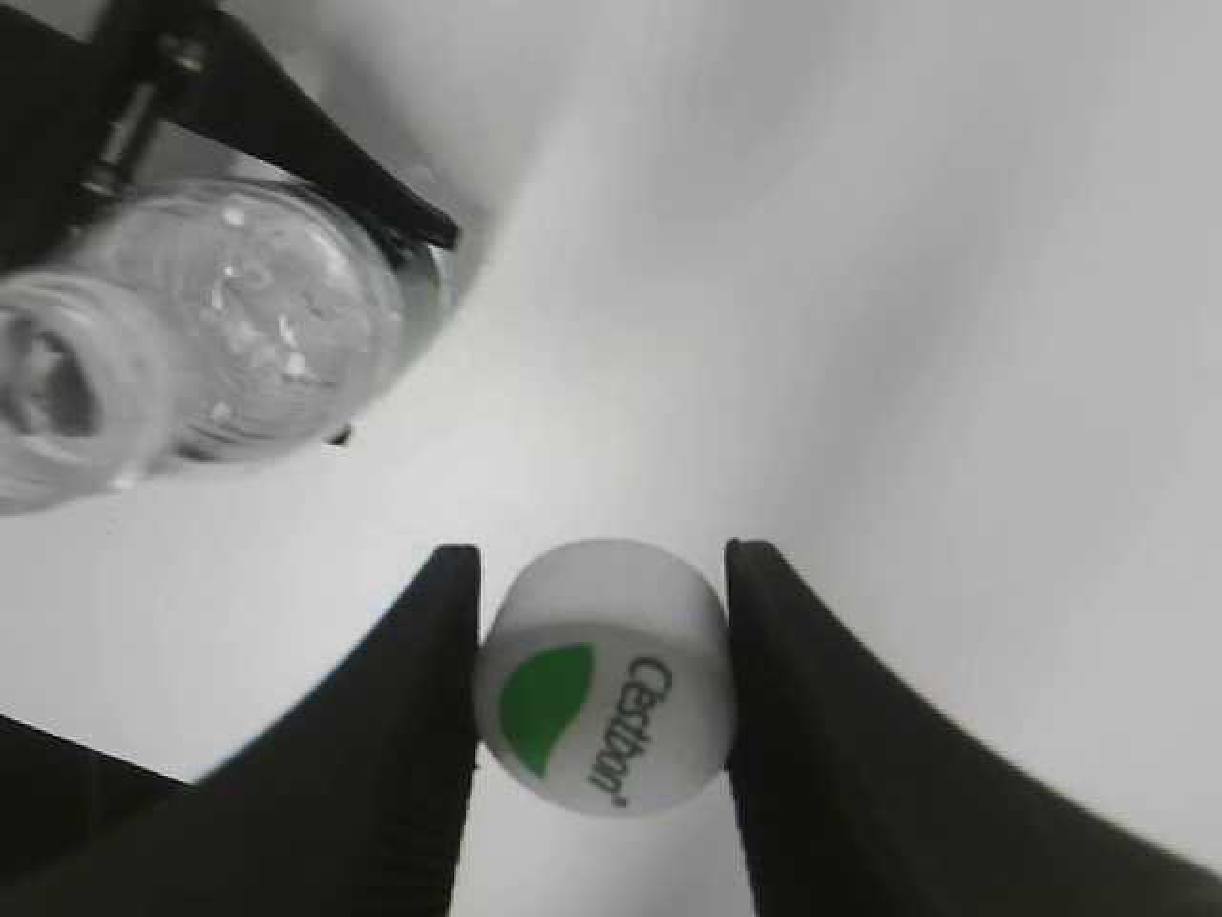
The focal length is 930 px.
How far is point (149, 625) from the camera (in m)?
0.308
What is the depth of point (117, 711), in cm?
31.7
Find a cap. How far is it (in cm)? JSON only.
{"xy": [606, 702], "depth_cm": 10.4}
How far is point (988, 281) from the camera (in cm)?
27.9
